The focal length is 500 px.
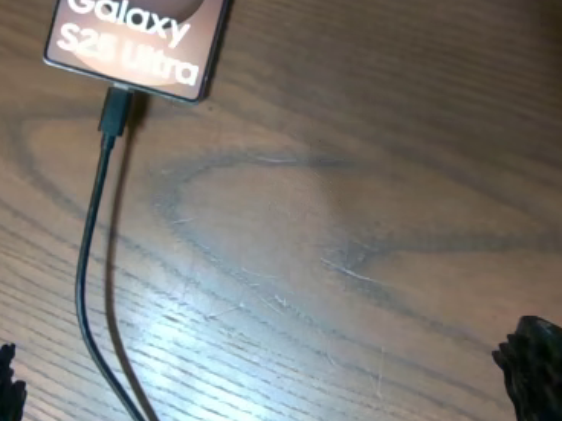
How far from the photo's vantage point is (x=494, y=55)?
0.232m

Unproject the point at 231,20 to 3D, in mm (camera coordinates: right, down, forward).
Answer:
(-25, -95, 244)

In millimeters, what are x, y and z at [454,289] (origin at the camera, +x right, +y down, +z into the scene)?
(78, 36, 232)

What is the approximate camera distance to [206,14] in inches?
9.48

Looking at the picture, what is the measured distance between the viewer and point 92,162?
0.823ft

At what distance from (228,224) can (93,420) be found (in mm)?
123

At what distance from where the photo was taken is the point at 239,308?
24.2 centimetres

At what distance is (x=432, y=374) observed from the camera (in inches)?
9.15

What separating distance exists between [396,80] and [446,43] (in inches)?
1.11

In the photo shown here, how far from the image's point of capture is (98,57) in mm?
244

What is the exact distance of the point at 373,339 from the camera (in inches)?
9.27

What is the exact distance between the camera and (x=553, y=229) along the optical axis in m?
0.228

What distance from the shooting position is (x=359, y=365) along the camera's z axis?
236 mm

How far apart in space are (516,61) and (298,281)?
0.142 metres

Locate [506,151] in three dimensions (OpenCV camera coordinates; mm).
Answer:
(101, -27, 231)

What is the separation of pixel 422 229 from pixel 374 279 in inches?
1.25

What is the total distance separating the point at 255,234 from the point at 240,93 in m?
0.070

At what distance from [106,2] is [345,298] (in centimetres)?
19.0
